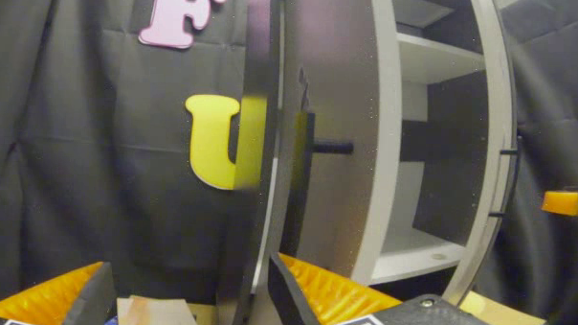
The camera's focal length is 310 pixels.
Could you figure out which of the surface at (261, 222) and the surface at (414, 134) is farther away?
Options: the surface at (414, 134) | the surface at (261, 222)

the surface at (414, 134)

Could you figure out which of the surface at (45, 269) and the surface at (0, 38) is farther away?
Options: the surface at (0, 38) | the surface at (45, 269)

the surface at (45, 269)

Could you figure out which of the surface at (90, 162) and the surface at (164, 25) is farther away?
Options: the surface at (90, 162) | the surface at (164, 25)

the surface at (164, 25)

what is distance of the surface at (142, 146) to the camera
Options: 300 mm | 818 mm | 1351 mm | 496 mm

818 mm

How far is the surface at (90, 162) located from the surface at (414, 134)?
Options: 886 mm | 1446 mm

886 mm

